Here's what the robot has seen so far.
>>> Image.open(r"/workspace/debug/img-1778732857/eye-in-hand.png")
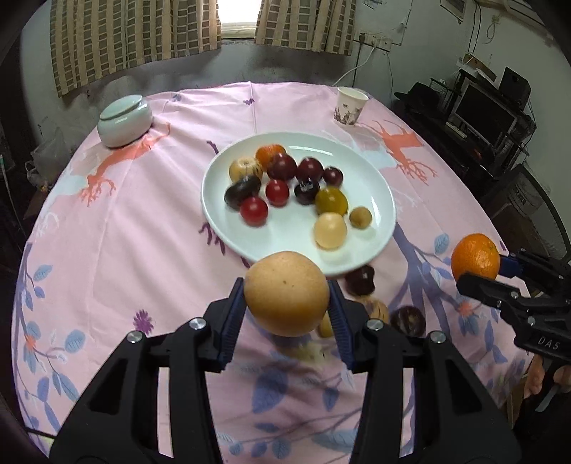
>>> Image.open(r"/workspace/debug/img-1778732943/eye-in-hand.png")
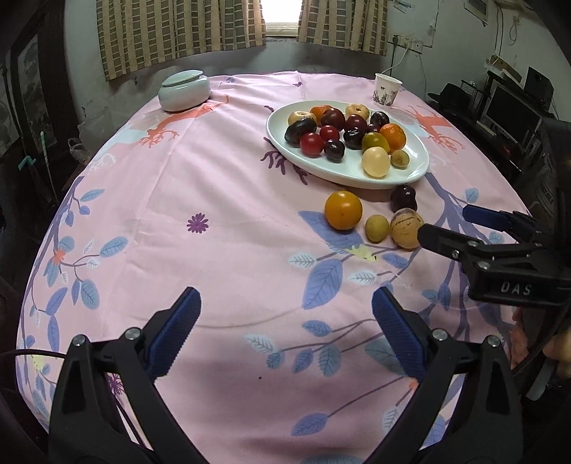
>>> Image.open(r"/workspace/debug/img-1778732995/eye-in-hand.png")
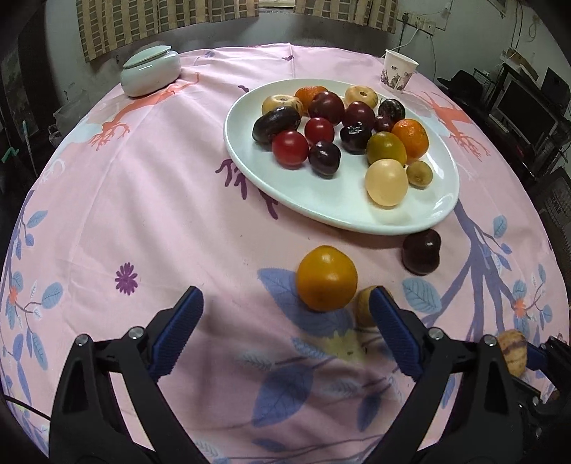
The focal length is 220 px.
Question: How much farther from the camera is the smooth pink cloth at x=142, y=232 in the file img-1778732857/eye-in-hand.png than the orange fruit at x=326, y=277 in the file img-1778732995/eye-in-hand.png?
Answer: 0.120 meters

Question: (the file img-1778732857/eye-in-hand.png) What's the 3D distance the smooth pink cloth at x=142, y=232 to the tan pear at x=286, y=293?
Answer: 0.234 meters

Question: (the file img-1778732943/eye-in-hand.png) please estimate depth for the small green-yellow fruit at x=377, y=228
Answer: 0.203 meters

